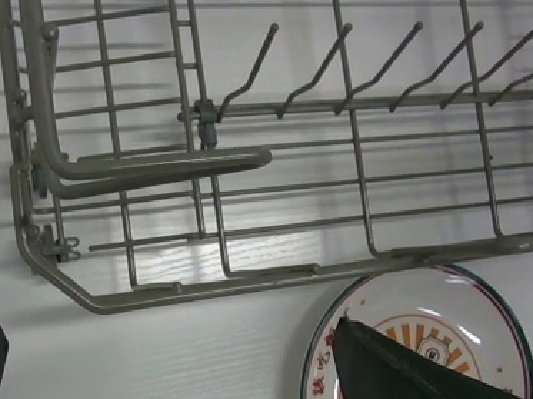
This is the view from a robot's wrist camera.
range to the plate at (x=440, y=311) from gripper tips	356 mm
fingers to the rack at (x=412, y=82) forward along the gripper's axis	307 mm
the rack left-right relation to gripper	right
